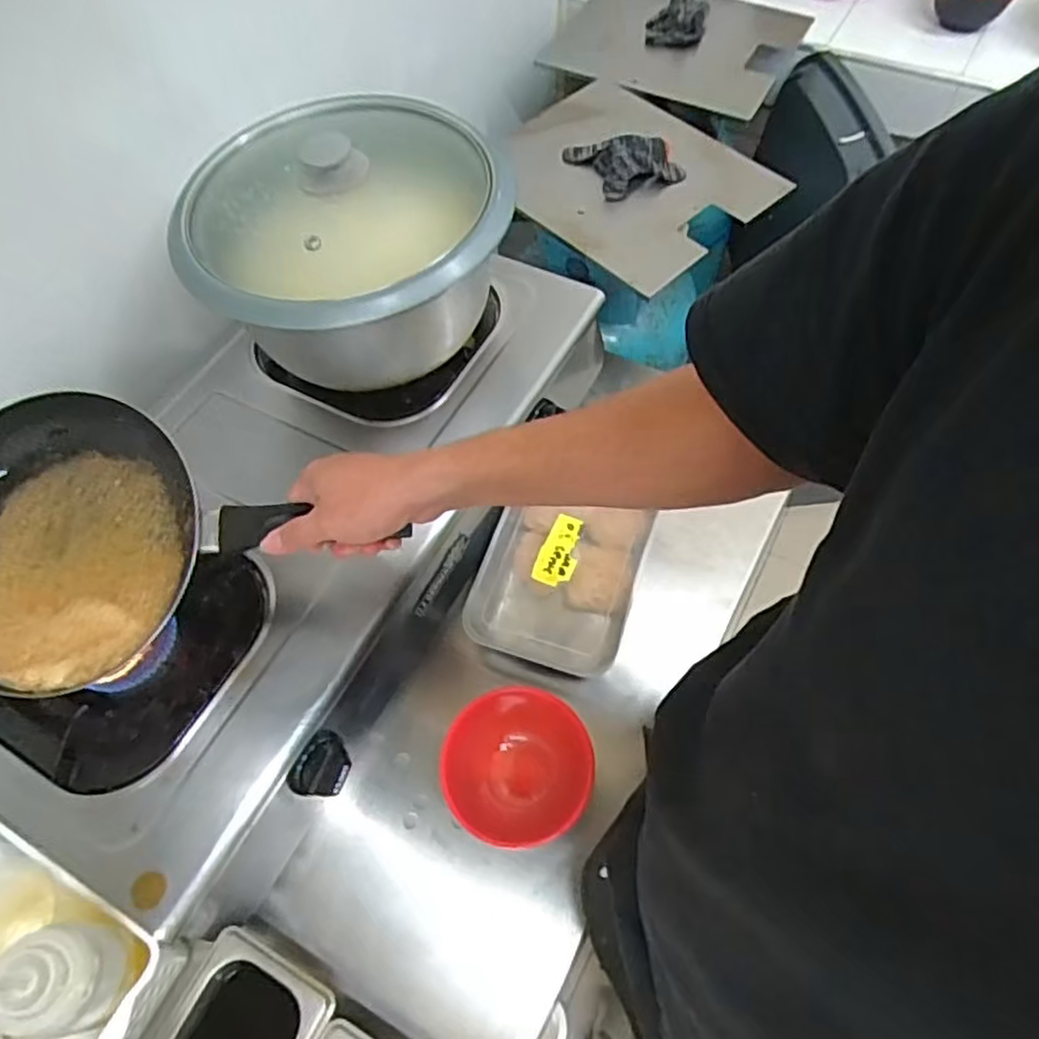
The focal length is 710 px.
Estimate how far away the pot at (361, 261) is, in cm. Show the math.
Endpoints: (167, 224), (509, 224)
Physical span: about 31.9 cm
Apparent span = 509 - 167 = 342 px
Distance from the camera = focal length * physical span / apparent span = 710 * 31.9 / 342 = 66.2 cm
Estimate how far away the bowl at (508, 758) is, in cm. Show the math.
Endpoints: (516, 685), (516, 850)
Physical span: about 14.2 cm
Apparent span = 850 - 685 = 165 px
Distance from the camera = focal length * physical span / apparent span = 710 * 14.2 / 165 = 61.1 cm
